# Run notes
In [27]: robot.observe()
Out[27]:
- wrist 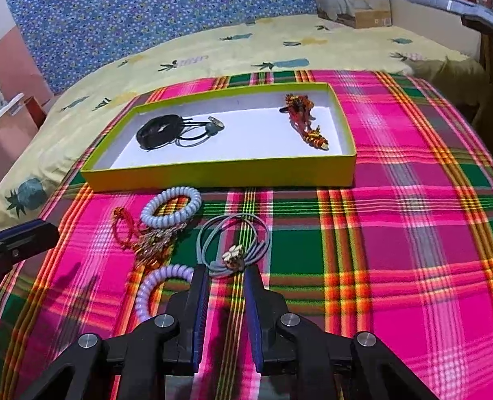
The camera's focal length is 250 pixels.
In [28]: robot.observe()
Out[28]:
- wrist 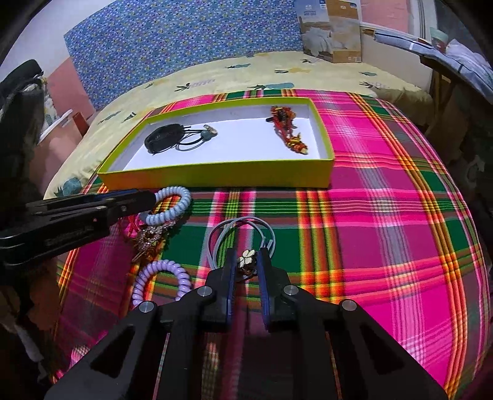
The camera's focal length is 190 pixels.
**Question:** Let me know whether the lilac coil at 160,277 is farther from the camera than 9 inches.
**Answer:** no

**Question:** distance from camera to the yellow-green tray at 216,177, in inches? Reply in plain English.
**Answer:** Measured from the camera, the yellow-green tray at 216,177 is 6.8 inches away.

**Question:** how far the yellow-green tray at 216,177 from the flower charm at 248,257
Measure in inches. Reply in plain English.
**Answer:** As the crow flies, the yellow-green tray at 216,177 to the flower charm at 248,257 is 3.2 inches.

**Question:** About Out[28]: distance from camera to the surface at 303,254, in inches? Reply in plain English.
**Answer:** Seen from the camera, the surface at 303,254 lies at a depth of 5.2 inches.

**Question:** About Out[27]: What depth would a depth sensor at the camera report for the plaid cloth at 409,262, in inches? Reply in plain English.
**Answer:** From where the picture was taken, the plaid cloth at 409,262 is about 5.8 inches away.

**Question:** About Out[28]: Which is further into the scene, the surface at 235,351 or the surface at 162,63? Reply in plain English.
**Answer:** Depth comparison of the surface at 235,351 and the surface at 162,63: the farther is the surface at 162,63.

